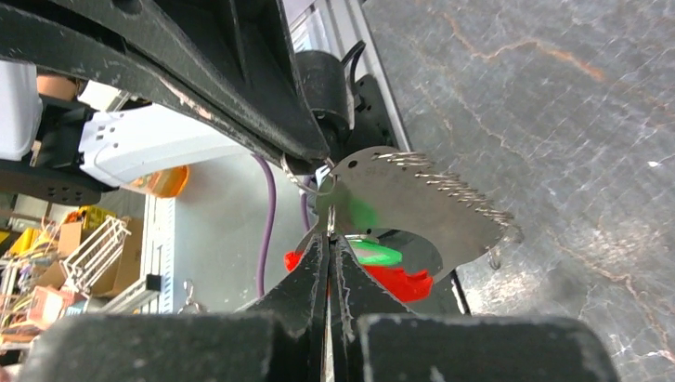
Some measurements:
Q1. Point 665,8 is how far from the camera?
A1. 29.9 centimeters

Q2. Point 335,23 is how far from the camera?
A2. 56.9 centimeters

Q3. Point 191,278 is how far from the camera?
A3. 62.3 centimeters

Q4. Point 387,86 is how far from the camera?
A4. 46.4 centimeters

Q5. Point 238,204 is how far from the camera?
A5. 59.9 centimeters

